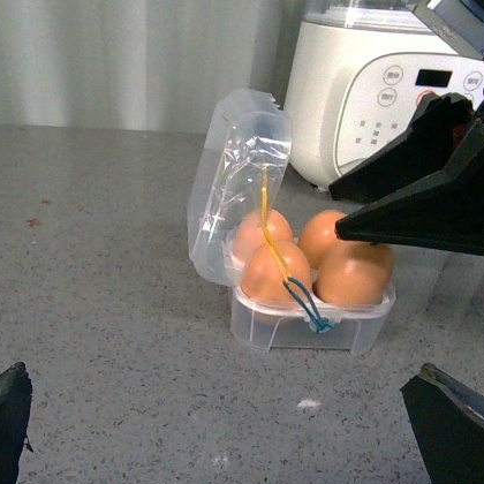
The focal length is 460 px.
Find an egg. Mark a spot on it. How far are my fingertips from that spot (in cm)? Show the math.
Where the fingertips would meet: pixel (216, 380), depth ≈ 10.2 cm
Egg: pixel (355, 270), depth ≈ 26.3 cm
Ahead = object depth − fingertip depth = 26.3 − 10.2 = 16.1 cm
Right of the fingertips ≈ 9.4 cm
Down from the fingertips ≈ -2.9 cm
Total distance = √(ahead² + right² + down²) = √(16.1² + 9.4² + (-2.9)²) = 18.9 cm
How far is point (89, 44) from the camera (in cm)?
65.8
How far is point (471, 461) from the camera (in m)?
0.082
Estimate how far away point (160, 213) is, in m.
0.460
